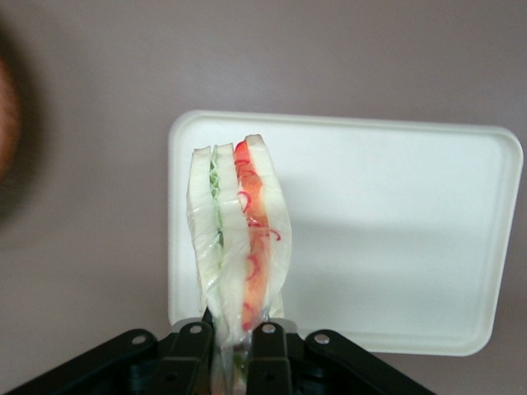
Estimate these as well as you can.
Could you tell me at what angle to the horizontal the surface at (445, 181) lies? 0°
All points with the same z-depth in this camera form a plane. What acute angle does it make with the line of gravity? 82°
